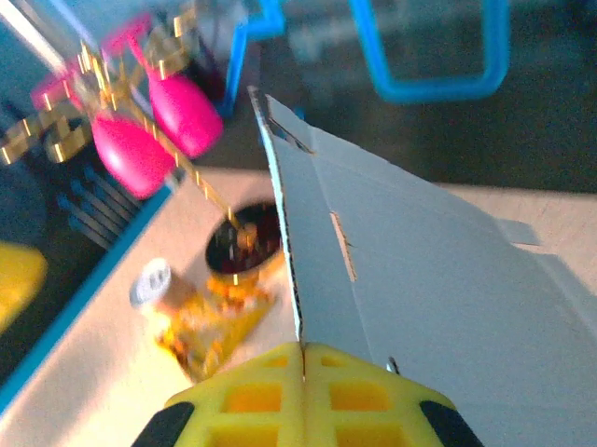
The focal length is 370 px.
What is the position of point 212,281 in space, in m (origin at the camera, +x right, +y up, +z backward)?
(-0.133, -0.082, -0.553)

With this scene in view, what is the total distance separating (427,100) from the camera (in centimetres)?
39.7

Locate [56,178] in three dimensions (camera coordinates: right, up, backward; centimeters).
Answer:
(-44.2, 8.9, -65.7)

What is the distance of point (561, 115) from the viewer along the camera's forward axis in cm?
34.3

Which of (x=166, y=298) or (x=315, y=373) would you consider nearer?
(x=315, y=373)

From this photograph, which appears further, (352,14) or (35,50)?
(35,50)

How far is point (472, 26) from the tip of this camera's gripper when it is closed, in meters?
0.342

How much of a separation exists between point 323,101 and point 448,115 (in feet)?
0.507

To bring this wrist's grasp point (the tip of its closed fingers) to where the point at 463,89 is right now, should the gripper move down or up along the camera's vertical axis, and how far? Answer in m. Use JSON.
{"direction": "up", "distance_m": 0.174}

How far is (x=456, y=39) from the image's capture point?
0.332 m

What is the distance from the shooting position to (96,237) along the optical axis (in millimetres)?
729

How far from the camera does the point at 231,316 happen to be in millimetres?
486

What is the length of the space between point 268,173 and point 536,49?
17.79 inches

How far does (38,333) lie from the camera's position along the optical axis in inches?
26.32

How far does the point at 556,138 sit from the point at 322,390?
408 millimetres

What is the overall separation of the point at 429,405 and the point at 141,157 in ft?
1.683

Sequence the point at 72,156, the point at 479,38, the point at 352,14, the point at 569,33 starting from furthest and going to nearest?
the point at 72,156 > the point at 352,14 > the point at 479,38 > the point at 569,33

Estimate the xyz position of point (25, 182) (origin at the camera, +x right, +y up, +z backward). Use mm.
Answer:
(-471, 76, -621)

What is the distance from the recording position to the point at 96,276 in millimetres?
734

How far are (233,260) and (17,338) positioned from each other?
0.441m

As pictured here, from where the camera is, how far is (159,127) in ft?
1.699

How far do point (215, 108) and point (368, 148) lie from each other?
258 mm

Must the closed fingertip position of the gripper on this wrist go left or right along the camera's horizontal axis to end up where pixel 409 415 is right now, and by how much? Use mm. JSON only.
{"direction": "right", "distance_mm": 17}

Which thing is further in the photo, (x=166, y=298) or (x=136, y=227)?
(x=136, y=227)

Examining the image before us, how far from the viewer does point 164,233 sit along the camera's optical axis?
69.9cm

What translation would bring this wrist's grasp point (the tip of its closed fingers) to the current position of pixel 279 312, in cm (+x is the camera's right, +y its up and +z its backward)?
(-2.8, -7.7, -38.6)

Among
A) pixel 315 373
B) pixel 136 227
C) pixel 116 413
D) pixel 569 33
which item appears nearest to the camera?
pixel 315 373
